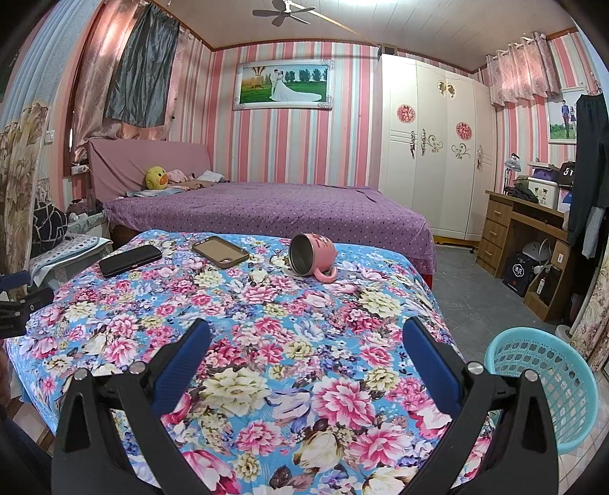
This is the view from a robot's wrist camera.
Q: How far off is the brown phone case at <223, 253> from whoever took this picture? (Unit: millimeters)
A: 494 millimeters
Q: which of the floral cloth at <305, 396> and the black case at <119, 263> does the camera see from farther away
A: the black case
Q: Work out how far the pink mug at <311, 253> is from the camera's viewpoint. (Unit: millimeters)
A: 422 millimeters
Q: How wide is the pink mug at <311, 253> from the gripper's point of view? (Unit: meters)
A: 0.091 meters
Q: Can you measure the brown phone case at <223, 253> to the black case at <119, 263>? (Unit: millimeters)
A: 245 millimeters
